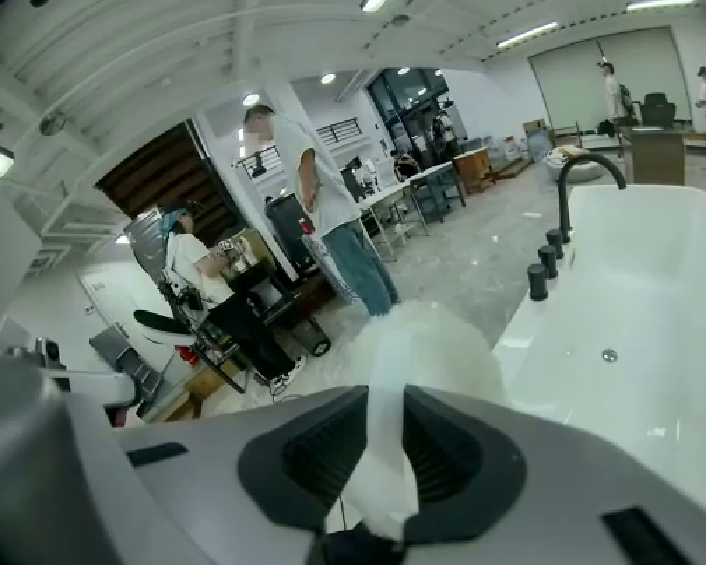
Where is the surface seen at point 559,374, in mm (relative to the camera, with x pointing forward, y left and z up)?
(252, -363, -167)

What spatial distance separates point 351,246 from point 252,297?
5.615 feet

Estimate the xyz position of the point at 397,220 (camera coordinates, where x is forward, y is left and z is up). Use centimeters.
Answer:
(303.1, -65.4, 93.5)

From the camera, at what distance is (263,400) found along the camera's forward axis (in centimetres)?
157.6

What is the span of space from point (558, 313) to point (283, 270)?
8.175 ft

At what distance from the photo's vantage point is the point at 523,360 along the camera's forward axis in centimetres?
31.9

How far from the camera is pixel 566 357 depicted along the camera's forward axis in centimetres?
26.2

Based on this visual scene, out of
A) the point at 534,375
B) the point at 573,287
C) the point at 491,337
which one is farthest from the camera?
the point at 491,337

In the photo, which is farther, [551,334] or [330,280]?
[330,280]

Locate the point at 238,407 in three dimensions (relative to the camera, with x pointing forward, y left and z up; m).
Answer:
(1.650, 1.054, -1.100)

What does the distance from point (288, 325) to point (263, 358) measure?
31.57 inches

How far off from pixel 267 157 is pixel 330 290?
6.978 metres

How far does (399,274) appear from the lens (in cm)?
219.3

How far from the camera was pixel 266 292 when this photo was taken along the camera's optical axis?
98.86 inches

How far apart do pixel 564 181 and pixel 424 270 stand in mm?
1611

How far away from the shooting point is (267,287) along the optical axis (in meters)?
2.514

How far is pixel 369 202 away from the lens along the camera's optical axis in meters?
2.365

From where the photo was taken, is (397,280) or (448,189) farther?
(448,189)

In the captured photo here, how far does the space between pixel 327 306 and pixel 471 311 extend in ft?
5.220

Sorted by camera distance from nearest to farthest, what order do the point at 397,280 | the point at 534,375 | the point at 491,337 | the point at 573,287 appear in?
the point at 534,375 → the point at 573,287 → the point at 491,337 → the point at 397,280

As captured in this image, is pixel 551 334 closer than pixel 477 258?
Yes

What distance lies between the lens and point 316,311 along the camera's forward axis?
2.460 metres

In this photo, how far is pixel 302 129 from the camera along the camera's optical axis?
103.9cm
